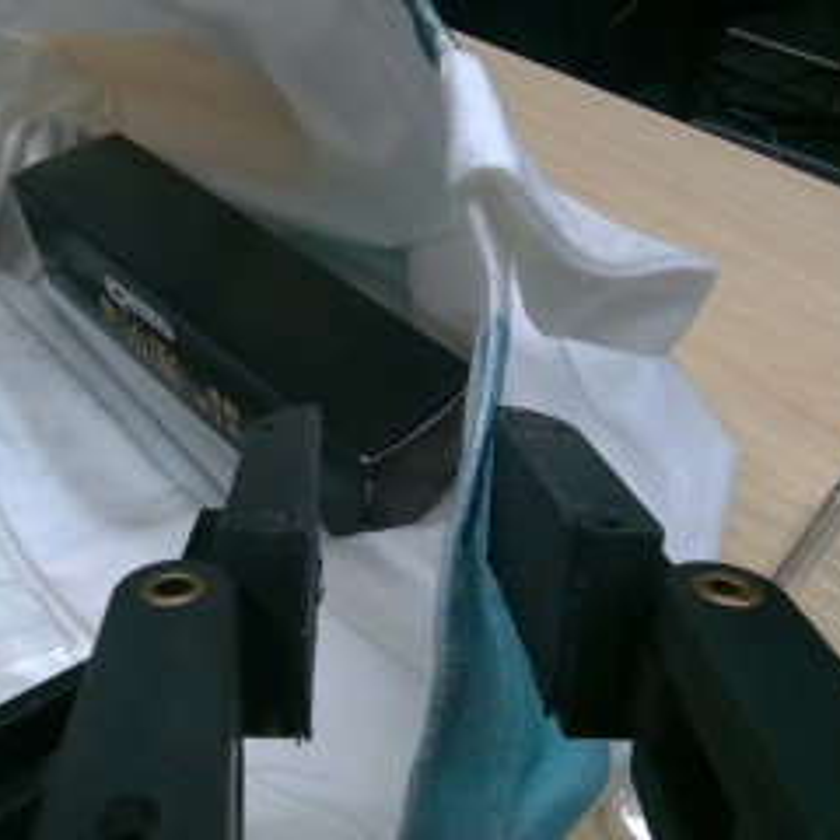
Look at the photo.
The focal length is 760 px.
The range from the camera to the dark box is 0.23 m.
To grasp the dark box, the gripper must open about 0.06 m.
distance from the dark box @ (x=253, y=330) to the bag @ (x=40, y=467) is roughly 0.08 m
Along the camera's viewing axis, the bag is 0.24 m out.
